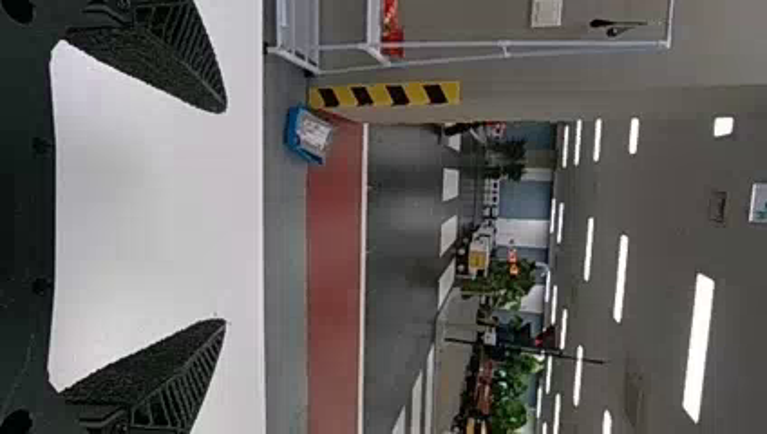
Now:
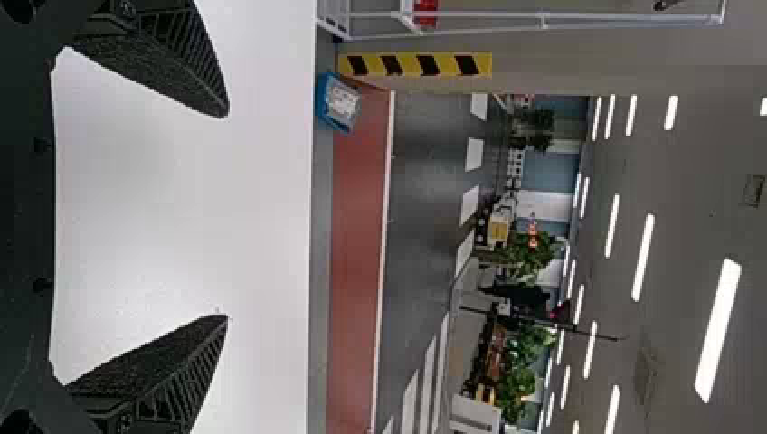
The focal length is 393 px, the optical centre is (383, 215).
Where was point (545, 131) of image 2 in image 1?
[517, 160]
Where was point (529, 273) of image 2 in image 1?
[511, 301]
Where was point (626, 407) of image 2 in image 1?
[619, 432]
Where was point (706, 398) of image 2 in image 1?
[695, 417]
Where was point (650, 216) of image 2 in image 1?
[623, 237]
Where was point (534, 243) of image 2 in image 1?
[515, 270]
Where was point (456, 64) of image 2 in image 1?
[425, 93]
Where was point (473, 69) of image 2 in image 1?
[441, 98]
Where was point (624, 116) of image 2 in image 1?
[591, 142]
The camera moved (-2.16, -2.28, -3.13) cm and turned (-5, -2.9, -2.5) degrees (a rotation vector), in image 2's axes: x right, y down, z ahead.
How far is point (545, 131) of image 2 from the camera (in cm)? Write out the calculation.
Same point in image 1: (517, 160)
Lens distortion: small
Corrected for the turn = (517, 160) rotated by (5, 2.9, 2.5) degrees = (545, 130)
Disparity in y = 130 - 131 = -1 px, too small to triangulate
Estimated depth ≈ 1323.2 cm
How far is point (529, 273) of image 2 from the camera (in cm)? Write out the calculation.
Same point in image 1: (511, 301)
Lens distortion: small
Corrected for the turn = (511, 301) rotated by (5, 2.9, 2.5) degrees = (528, 273)
Disparity in x = 528 - 529 = -1 px, too small to triangulate
Estimated depth ≈ 873.9 cm
